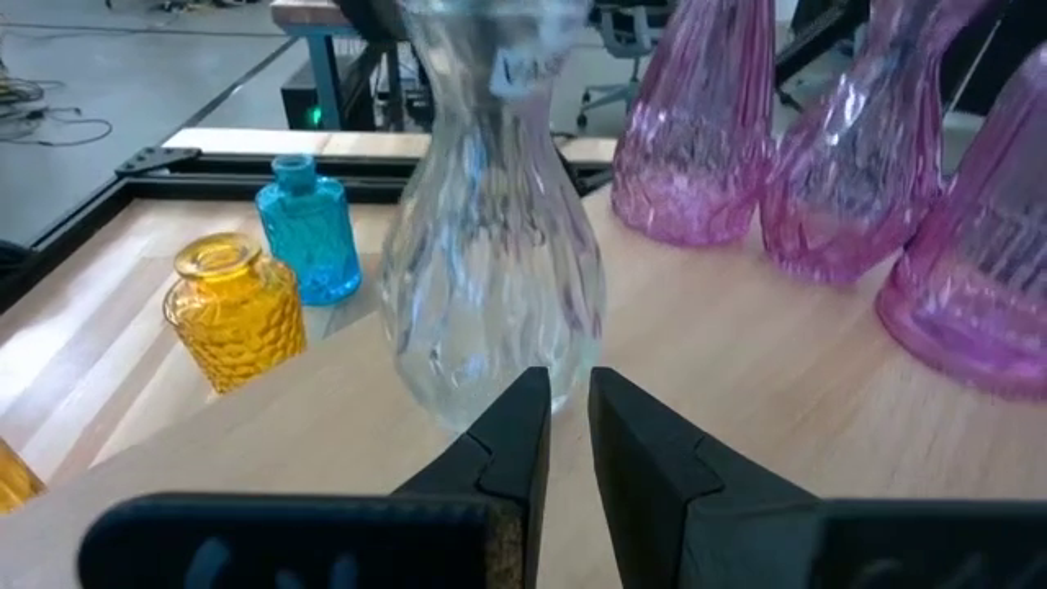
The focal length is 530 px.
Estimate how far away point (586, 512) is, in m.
0.14
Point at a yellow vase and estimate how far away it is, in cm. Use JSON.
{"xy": [231, 303], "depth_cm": 30.0}
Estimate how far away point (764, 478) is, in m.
0.06
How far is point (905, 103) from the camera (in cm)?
17.8
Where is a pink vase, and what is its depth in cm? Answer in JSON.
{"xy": [692, 152], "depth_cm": 21.8}
